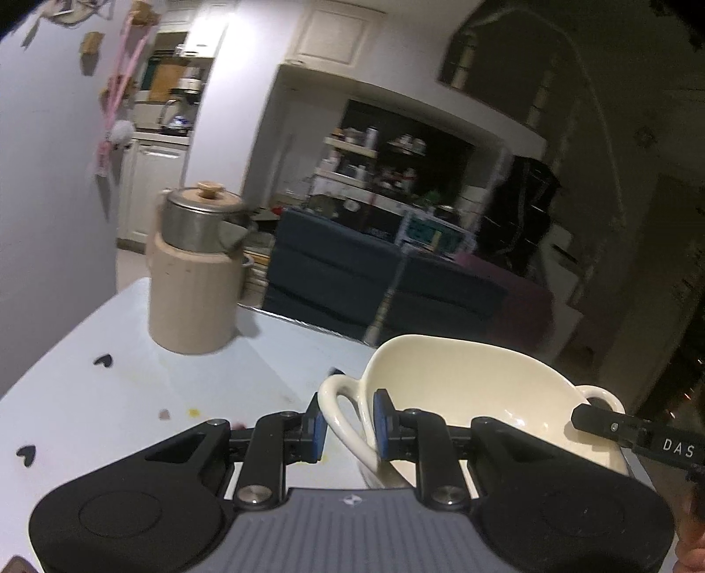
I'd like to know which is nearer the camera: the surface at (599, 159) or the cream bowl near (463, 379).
Closer: the cream bowl near (463, 379)

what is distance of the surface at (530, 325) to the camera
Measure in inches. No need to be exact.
The depth is 78 in.

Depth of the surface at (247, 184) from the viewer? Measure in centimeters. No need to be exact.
Maybe 188 cm.

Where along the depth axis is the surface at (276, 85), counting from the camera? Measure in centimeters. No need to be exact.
Estimated at 160 cm.

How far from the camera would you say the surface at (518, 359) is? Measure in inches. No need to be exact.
9 in, roughly.

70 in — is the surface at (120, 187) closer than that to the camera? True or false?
True

